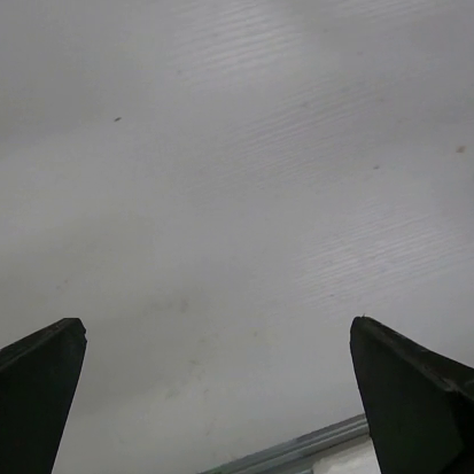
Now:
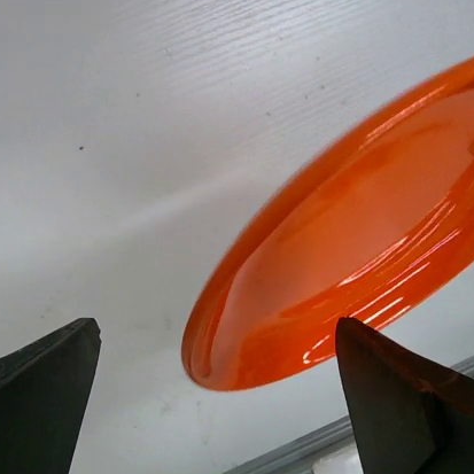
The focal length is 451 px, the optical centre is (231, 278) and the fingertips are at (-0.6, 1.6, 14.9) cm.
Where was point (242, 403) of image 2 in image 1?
[250, 395]
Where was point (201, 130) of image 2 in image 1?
[238, 114]
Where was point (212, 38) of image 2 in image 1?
[260, 22]
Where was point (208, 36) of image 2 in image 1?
[256, 19]
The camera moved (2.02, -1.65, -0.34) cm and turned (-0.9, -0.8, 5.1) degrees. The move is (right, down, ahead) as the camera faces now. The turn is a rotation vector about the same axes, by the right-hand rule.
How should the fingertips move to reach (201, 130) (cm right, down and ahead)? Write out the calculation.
In image 1: (238, 114)
Lens distortion: small
Corrected for the turn = (238, 114) rotated by (0.9, 0.8, -5.1) degrees = (229, 106)
Disparity in x = 229 − 201 = 28 px
Pixels from centre = 229 − 231 = -2 px
Depth = (focal length × move right − pixels from centre × move ahead) / disparity = (451 × 2.02 − (-2) × (-0.34)) / 28 = (911.02 − 0.68) / 28 = 910.34 / 28 = 32.5 cm
Right of the camera = (x − centre x) × depth / focal length = (201 − 231) × 32.5 / 451 = -2.2 cm
Down from the camera = (y − centre y) × depth / focal length = (130 − 278) × 32.5 / 451 = -10.7 cm
Offset = (right, down, depth) − fingertips = (-2.2, -10.7, 32.5) − (-0.6, 1.6, 14.9) = (-1.6, -12.3, 17.6) cm
Between the fingers? no
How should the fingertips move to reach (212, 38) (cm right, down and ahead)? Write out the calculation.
In image 1: (260, 22)
Lens distortion: small
Corrected for the turn = (260, 22) rotated by (0.9, 0.8, -5.1) degrees = (243, 11)
Disparity in x = 243 − 212 = 31 px
Pixels from centre = 243 − 231 = 12 px
Depth = (focal length × move right − pixels from centre × move ahead) / disparity = (451 × 2.02 − 12 × (-0.34)) / 31 = (911.02 − (-4.08)) / 31 = 915.1 / 31 = 29.5 cm
Right of the camera ≈ -1.2 cm
Down from the camera ≈ -15.9 cm
Offset = (right, down, depth) − fingertips = (-1.2, -15.9, 29.5) − (-0.6, 1.6, 14.9) = (-0.6, -17.5, 14.6) cm
Between the fingers? no
